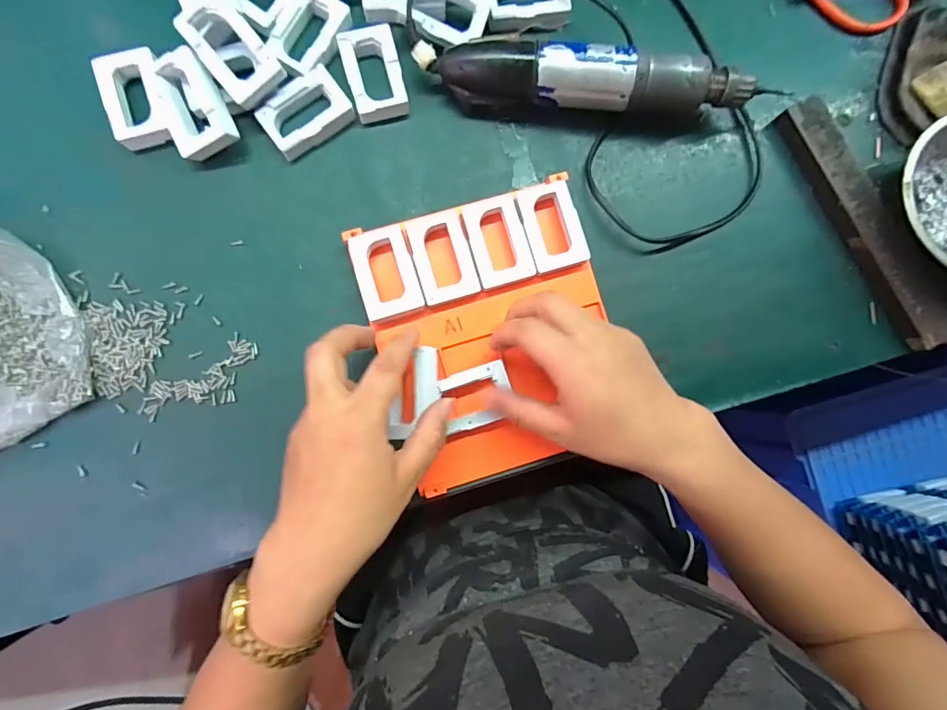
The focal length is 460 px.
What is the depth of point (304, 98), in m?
0.324
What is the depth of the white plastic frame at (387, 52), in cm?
33.7
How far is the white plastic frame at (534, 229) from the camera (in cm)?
32.6
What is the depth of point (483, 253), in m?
0.320
